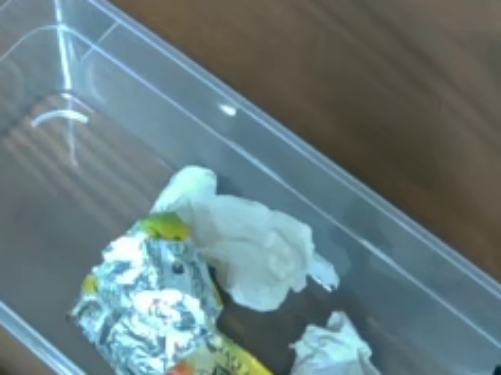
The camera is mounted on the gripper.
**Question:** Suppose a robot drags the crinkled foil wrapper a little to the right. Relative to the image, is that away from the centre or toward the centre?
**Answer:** toward the centre

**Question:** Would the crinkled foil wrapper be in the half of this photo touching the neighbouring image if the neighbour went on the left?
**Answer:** yes

